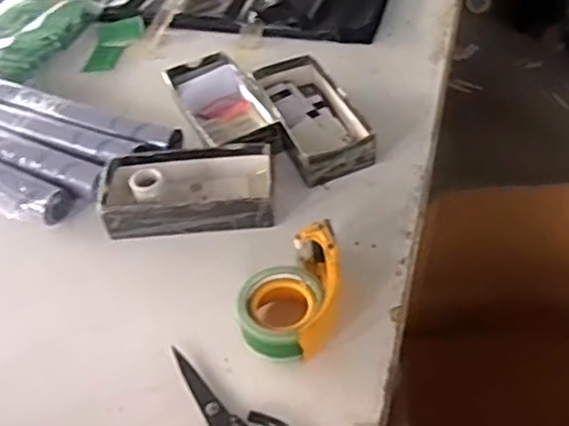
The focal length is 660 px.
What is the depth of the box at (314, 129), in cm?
94.9
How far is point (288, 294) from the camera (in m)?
0.696
